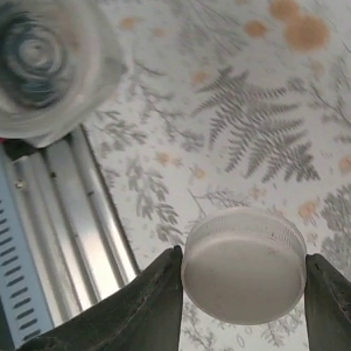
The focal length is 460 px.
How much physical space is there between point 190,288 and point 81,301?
0.324 metres

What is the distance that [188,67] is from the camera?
0.502 m

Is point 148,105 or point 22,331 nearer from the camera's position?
point 22,331

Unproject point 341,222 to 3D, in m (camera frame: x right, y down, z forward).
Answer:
(0.150, 0.042, 0.398)

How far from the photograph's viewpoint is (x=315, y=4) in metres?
0.488

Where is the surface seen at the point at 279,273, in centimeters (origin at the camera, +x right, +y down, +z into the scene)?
(3.1, 2.9, 13.2)

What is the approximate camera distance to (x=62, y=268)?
45.8cm

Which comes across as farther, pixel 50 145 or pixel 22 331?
pixel 50 145

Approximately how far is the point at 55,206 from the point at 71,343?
1.377ft

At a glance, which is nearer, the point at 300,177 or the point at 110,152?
the point at 300,177

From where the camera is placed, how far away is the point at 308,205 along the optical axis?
412 mm

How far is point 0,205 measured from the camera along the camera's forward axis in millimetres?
502

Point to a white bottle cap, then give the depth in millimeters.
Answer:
(245,267), 133 millimeters

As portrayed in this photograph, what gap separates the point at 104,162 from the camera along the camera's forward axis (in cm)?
48.8

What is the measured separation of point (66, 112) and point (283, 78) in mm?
393

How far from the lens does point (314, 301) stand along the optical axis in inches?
4.79

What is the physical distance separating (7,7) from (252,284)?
9.4cm

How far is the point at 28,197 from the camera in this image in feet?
1.630
